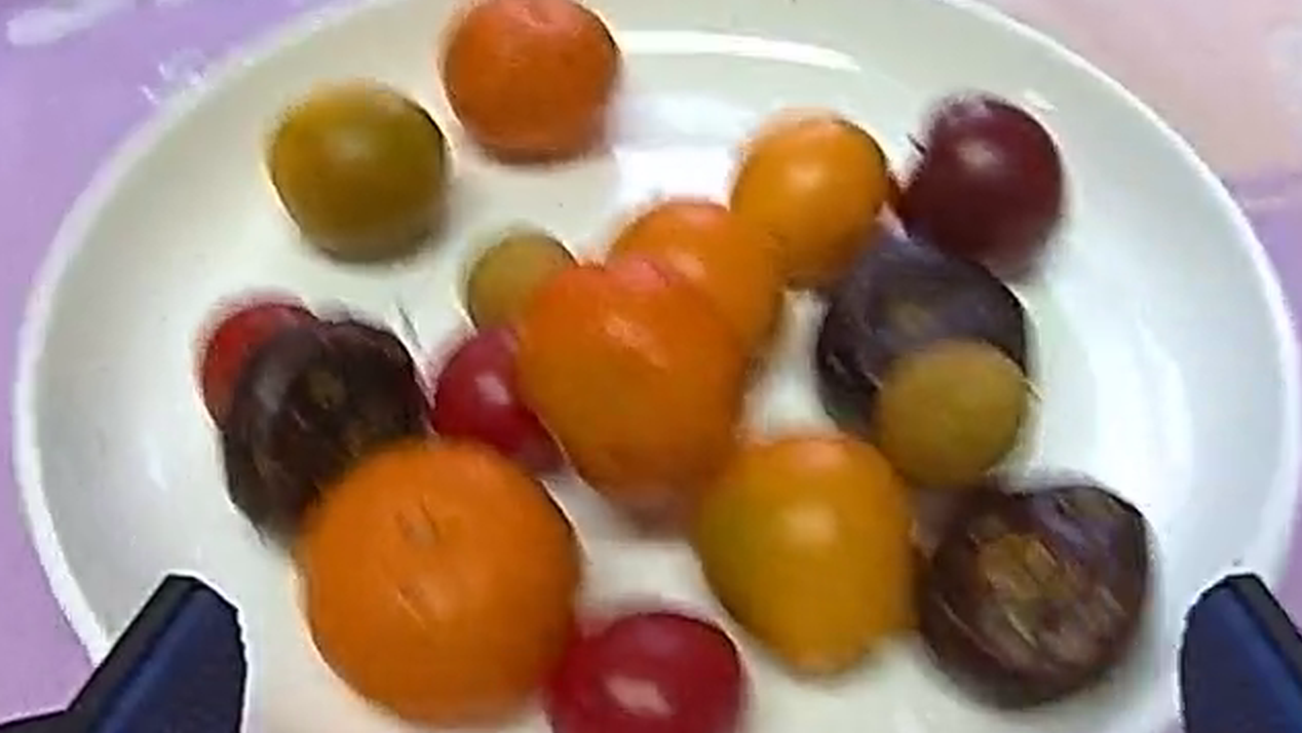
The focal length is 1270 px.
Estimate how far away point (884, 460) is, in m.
0.206
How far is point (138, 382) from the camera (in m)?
0.241
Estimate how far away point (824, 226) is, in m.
0.264
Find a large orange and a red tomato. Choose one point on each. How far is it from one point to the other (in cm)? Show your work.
Large orange: pixel (436, 557), depth ≈ 18.4 cm
Red tomato: pixel (641, 705), depth ≈ 17.7 cm
Offset across the image ≈ 3.7 cm
Depth offset = 18.4 − 17.7 = 0.7 cm
Total distance = √(offset across the image² + depth offset²) = √(3.7² + 0.7²) = 3.8 cm
